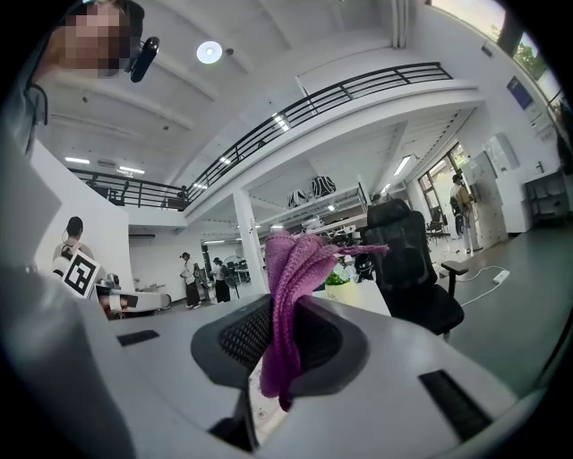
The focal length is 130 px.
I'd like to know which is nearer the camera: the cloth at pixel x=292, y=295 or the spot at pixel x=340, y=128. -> the cloth at pixel x=292, y=295
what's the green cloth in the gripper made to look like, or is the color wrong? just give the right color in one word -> Purple
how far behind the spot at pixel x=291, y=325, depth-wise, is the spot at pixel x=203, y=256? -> 456 cm
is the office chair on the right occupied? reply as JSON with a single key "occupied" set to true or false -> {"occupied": false}
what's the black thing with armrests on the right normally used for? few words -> sitting at a desk
